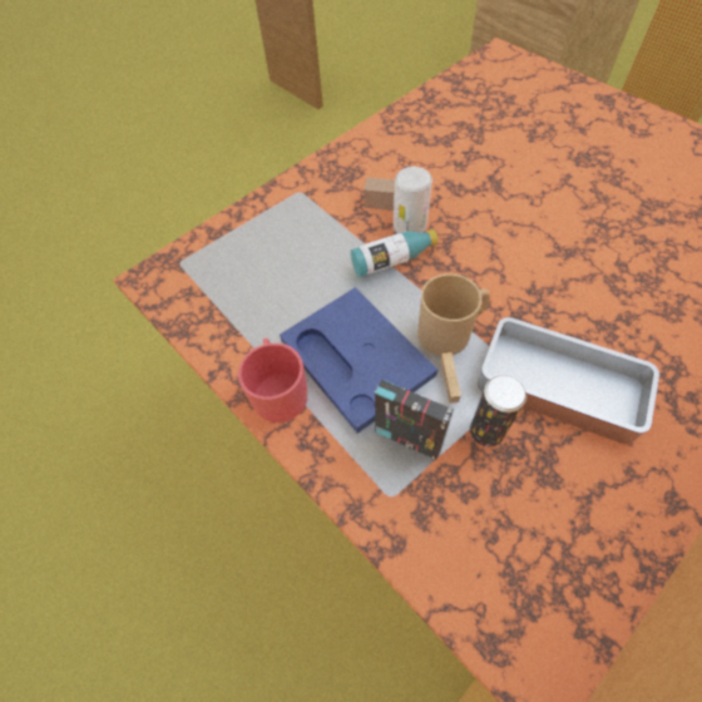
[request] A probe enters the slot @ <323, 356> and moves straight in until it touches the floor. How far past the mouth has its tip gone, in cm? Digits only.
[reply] 1.8
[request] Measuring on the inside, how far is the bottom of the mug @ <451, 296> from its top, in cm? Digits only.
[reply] 9.9
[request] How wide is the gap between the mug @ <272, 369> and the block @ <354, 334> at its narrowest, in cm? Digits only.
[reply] 1.3
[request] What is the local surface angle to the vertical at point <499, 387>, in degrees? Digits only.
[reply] 90
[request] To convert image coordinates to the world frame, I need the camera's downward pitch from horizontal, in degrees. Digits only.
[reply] 58
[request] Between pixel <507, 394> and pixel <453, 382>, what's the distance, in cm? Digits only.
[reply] 14.1
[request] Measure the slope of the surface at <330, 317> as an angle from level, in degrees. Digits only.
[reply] 0
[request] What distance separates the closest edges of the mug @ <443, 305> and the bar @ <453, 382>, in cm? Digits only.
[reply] 0.8
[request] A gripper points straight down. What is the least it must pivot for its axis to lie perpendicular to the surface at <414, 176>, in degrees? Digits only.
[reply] 0
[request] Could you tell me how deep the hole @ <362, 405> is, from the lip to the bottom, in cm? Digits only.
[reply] 0.9
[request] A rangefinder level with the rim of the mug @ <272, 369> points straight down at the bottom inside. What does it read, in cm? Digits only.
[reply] 8.5
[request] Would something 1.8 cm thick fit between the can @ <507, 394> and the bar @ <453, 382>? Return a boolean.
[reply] True
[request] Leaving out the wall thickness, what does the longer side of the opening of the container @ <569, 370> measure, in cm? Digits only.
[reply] 23.0
